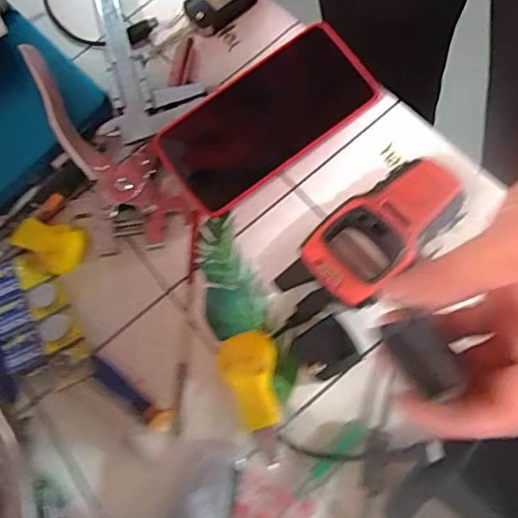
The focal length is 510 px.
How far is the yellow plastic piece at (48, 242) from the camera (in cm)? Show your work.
Endpoints: (19, 224), (80, 262)
Real size ≈ 5.4 cm
Size in the image = √((80 − 19)² + (262 − 224)²) = 72 px
Distance from the camera = focal length × real size ÷ size in the image = 510 × 5.4 ÷ 72 = 38.2 cm
